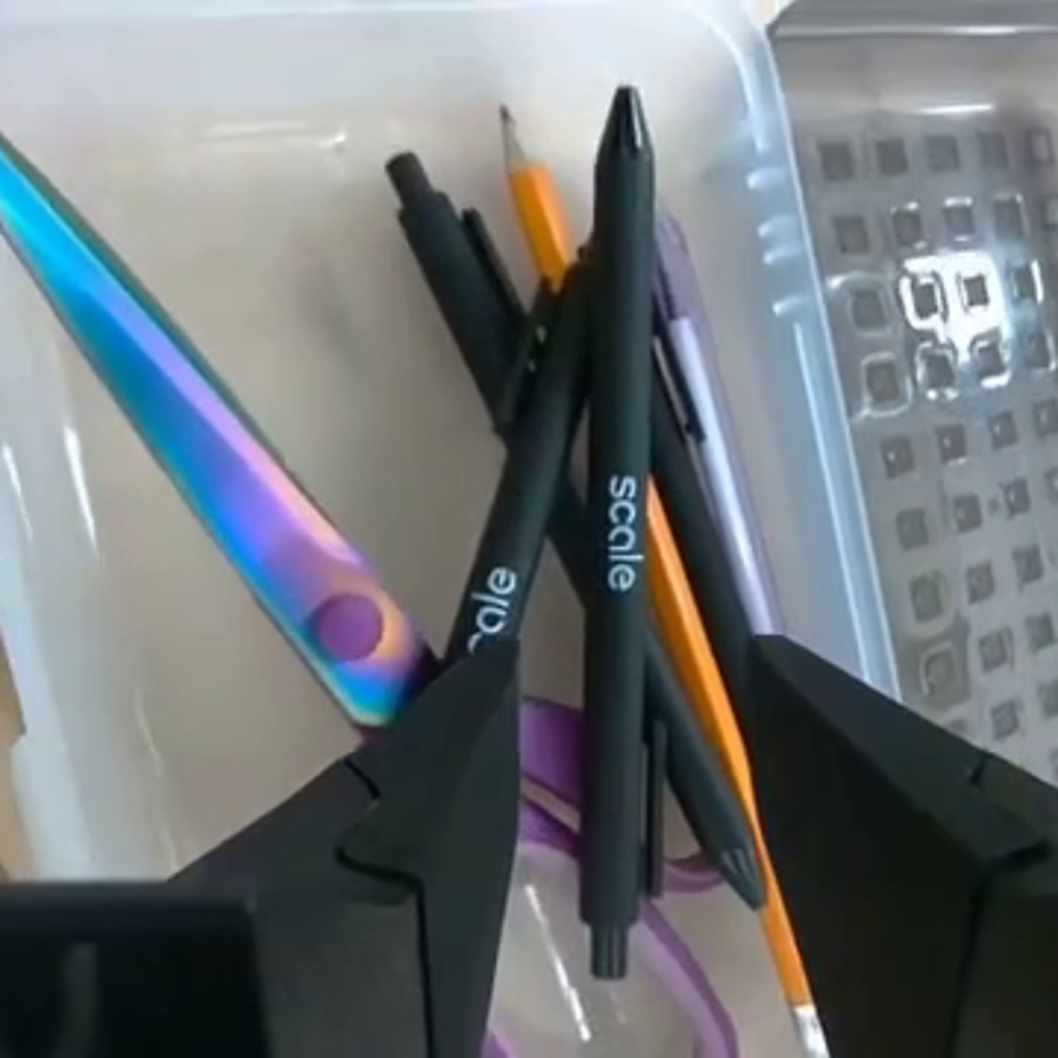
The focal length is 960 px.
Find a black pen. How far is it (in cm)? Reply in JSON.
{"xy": [621, 171], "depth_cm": 15.5}
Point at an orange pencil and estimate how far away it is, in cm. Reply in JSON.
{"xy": [530, 186], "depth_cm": 17.6}
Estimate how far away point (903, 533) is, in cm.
21.8
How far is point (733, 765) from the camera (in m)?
0.169
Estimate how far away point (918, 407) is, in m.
0.221
